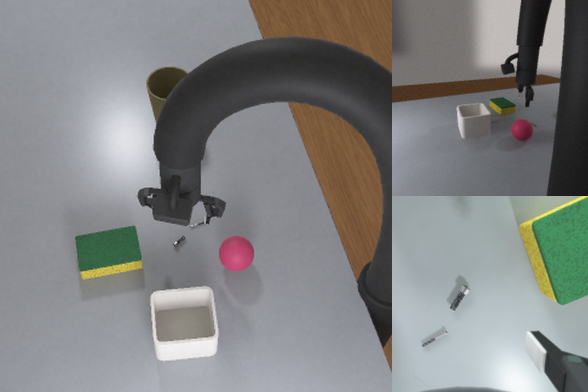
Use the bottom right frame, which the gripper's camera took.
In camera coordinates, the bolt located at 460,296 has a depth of 16.3 centimetres.
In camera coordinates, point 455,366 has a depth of 18.8 centimetres.
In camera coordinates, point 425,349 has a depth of 17.8 centimetres.
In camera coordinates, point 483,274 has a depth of 16.9 centimetres.
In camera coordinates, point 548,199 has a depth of 16.2 centimetres.
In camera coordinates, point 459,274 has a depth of 16.5 centimetres.
